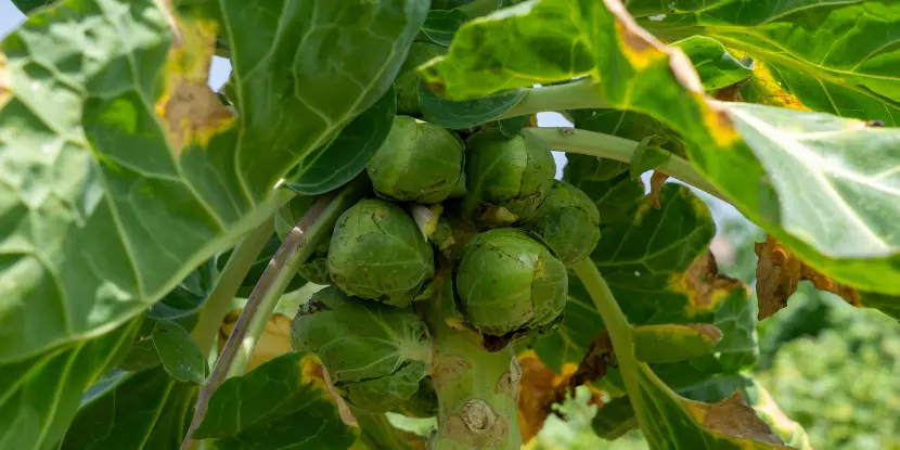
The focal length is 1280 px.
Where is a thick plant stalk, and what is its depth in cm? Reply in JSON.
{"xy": [618, 153], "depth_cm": 40.2}
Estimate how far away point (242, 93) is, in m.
0.319
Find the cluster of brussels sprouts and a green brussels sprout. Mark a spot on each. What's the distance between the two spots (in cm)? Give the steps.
Cluster of brussels sprouts: pixel (405, 254), depth ≈ 35.3 cm
Green brussels sprout: pixel (364, 348), depth ≈ 36.2 cm
Gap in the image plane ≈ 2.9 cm
Depth gap = 36.2 - 35.3 = 0.9 cm
Distance = sqrt(gap in the image plane^2 + depth gap^2) = sqrt(2.9^2 + 0.9^2) = 3.0 cm
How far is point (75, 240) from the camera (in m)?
0.291
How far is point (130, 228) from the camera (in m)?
0.301
